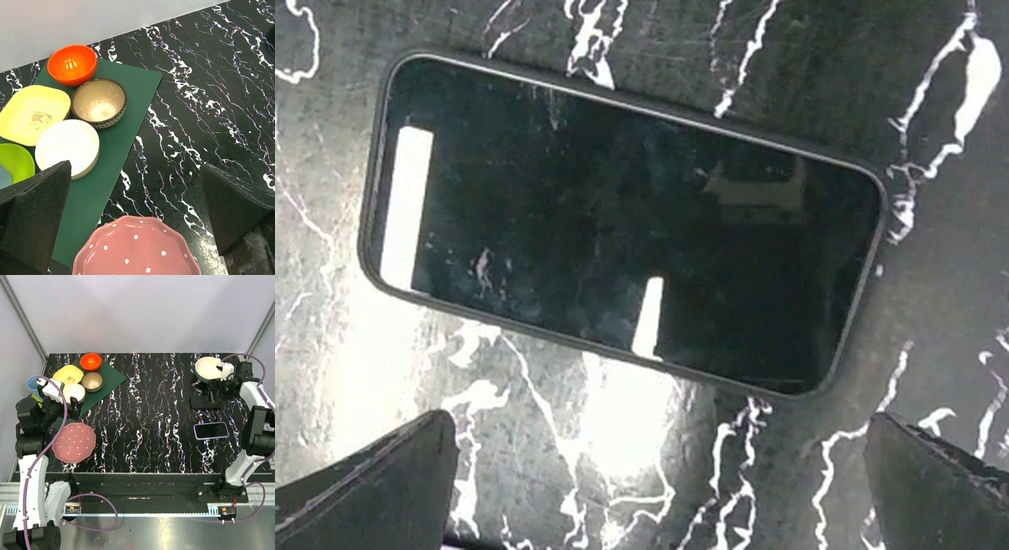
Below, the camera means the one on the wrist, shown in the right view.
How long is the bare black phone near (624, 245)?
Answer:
Physically, the bare black phone near (624, 245) is about 150mm in length.
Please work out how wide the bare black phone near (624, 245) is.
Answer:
To fit around the bare black phone near (624, 245), the fingers should spread 75mm.
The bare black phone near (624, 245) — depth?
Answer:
The distance from the camera to the bare black phone near (624, 245) is 208mm.
